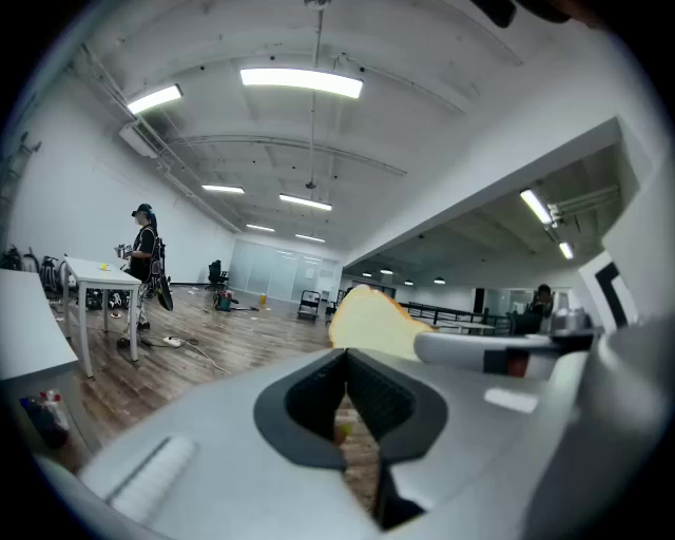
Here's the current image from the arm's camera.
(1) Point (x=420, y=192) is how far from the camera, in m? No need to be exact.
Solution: Its depth is about 2.17 metres.
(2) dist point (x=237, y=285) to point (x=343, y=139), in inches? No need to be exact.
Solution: My estimate is 211 inches.
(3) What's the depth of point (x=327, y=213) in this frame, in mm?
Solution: About 5034 millimetres.
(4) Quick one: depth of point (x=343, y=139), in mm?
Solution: Looks like 2110 millimetres.
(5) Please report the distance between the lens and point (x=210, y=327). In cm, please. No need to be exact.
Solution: That's 201 centimetres.
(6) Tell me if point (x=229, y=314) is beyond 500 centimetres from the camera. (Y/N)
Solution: N
